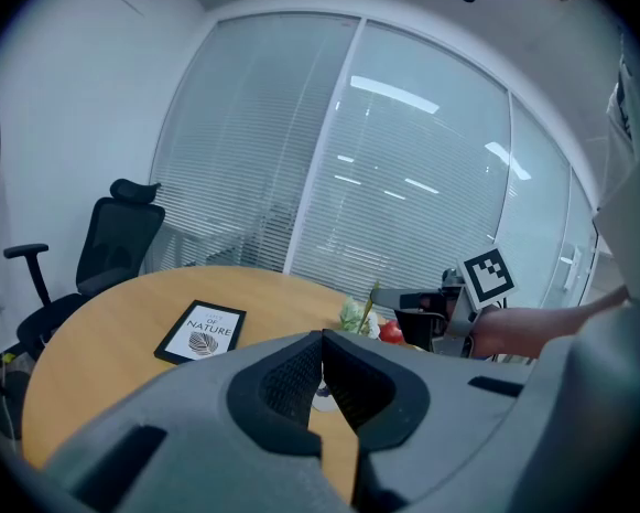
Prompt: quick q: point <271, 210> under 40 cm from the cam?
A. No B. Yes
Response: A

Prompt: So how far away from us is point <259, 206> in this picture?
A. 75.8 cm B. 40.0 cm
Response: A

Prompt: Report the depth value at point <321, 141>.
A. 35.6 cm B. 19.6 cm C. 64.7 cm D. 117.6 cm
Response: C

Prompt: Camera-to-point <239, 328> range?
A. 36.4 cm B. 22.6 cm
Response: A

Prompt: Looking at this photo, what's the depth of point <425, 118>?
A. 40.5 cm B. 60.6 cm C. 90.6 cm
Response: B

